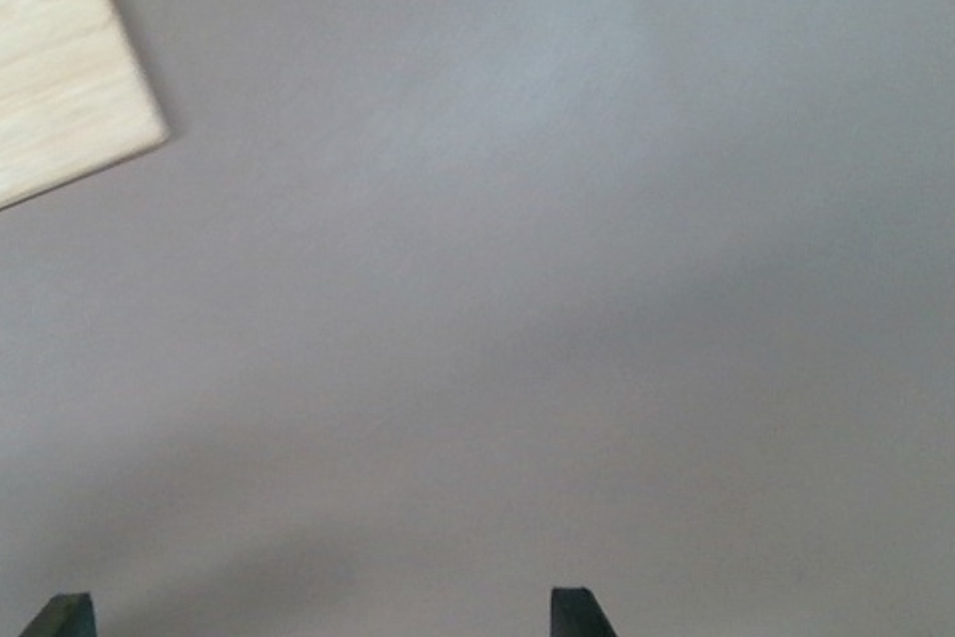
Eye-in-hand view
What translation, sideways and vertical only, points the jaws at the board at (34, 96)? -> 15.9 cm to the left, then 14.6 cm up.
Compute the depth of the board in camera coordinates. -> Roughly 39.0 cm.
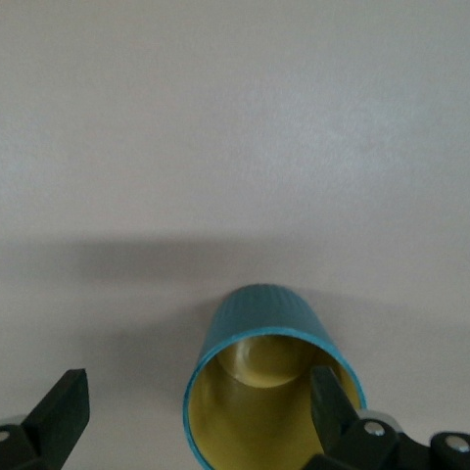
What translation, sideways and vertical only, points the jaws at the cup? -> 2.6 cm to the right, then 5.3 cm down.
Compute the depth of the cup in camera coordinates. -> Roughly 23.8 cm.
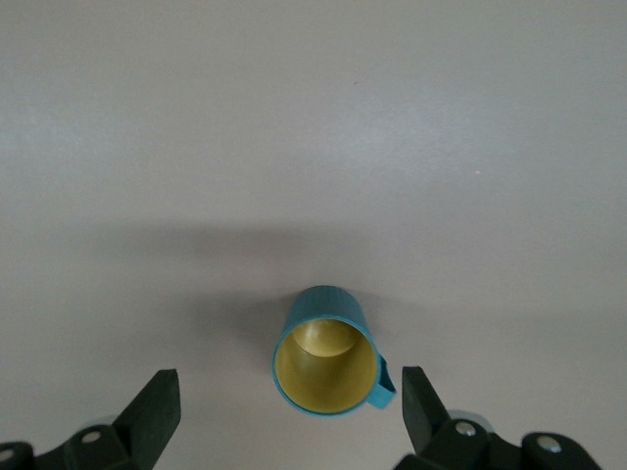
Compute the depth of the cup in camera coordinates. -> Roughly 35.0 cm.
